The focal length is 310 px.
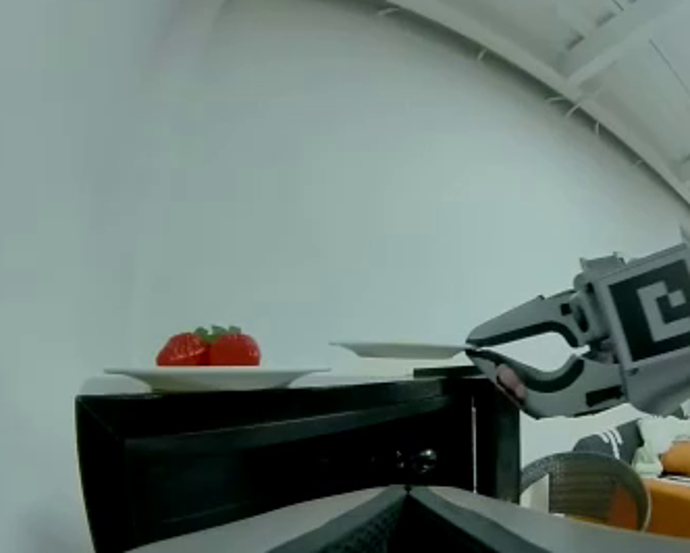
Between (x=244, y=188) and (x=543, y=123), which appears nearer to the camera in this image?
(x=244, y=188)

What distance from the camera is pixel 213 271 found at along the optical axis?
88.0 cm

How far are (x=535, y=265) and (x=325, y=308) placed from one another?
0.966 m

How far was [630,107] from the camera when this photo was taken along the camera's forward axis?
1.601 metres

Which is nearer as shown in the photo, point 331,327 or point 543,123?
point 331,327

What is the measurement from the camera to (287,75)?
3.679ft

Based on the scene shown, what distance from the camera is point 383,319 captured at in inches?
39.13

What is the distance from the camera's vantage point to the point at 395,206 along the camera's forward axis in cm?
110.8

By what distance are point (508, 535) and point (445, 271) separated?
3.616 ft

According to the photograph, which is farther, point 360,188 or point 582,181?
point 582,181

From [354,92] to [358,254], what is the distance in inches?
26.53

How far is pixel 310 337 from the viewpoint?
91.6 centimetres

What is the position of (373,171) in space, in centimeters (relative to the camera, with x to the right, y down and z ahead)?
(9.3, -37.7, 111.8)

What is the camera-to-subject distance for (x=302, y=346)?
90.2 cm

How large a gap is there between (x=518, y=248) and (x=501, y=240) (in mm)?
99

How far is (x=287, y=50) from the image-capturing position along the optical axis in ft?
3.784

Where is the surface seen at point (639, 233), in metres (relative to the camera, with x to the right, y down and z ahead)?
(1.981, -0.387, 1.611)
